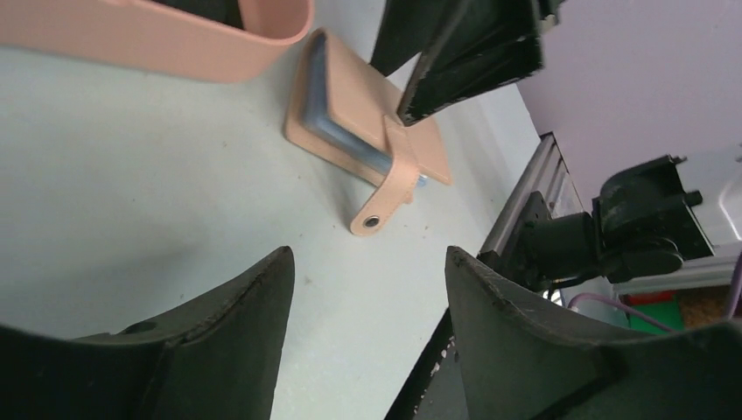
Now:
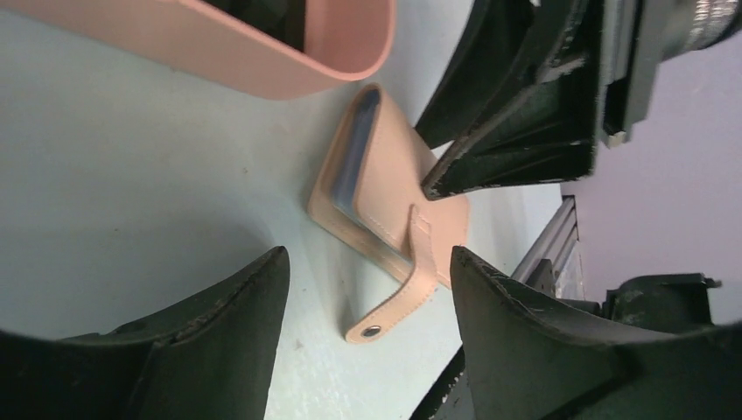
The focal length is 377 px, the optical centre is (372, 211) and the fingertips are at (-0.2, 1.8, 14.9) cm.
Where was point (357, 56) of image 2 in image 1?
[292, 23]
